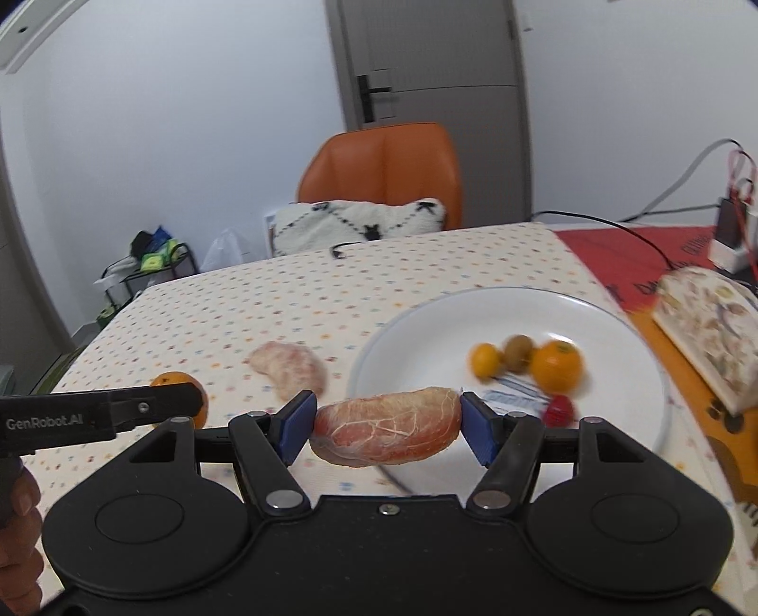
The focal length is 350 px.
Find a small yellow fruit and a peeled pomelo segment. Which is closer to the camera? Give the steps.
Small yellow fruit: pixel (483, 359), depth ~ 24.8 cm
Peeled pomelo segment: pixel (386, 431), depth ~ 12.0 cm
Compare the depths: 12.0 < 24.8
Closer: peeled pomelo segment
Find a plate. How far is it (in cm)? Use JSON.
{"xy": [616, 341], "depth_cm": 22.4}
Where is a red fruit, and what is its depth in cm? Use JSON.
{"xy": [558, 410], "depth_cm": 19.3}
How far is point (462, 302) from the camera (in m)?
0.293
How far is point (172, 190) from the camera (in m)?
1.616
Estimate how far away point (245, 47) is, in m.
1.255
